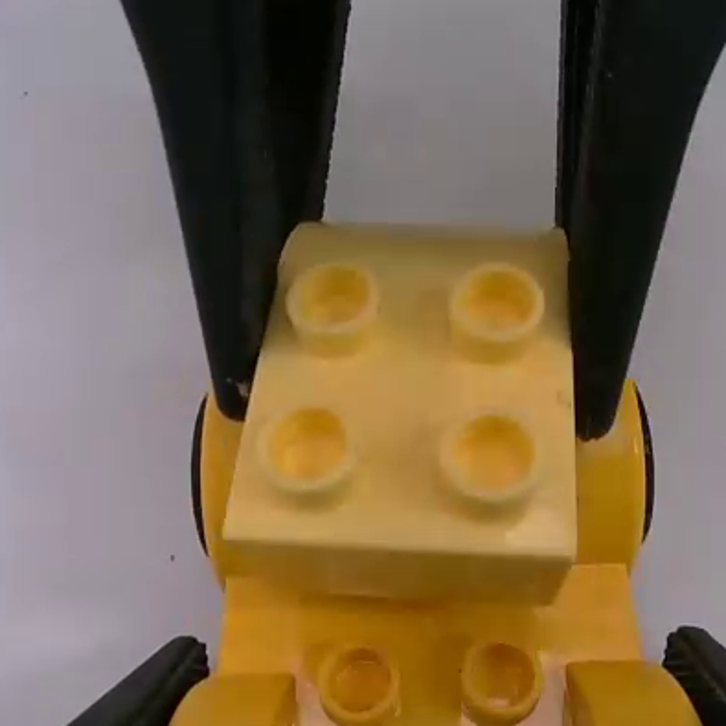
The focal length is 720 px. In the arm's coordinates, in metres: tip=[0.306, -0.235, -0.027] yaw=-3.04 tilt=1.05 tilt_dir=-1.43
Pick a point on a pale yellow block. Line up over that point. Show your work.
Pale yellow block: at (386, 532)
Spot straight below the gripper: (436, 675)
Error right in the image ≈ -0.001 m
Error up in the image ≈ 0.005 m
Image right, in the arm's axes = (cos(yaw), sin(yaw)) = (cos(-3.04), sin(-3.04)) = (-0.995, -0.101)
Image up, in the arm's axes = (-sin(yaw), cos(yaw)) = (0.101, -0.995)
Move = error right × image right + error up × image up = -0.001 × (-0.995, -0.101) + 0.005 × (0.101, -0.995) = (0.002, -0.005) m
Target = tip + move = (0.306, -0.235) + (0.002, -0.005) = (0.308, -0.240) m
Length of the move = √(0.002² + (-0.005)²) = 0.005 m
Lined up to begin with (within 0.02 m)? 0.005 < 0.02, so yes
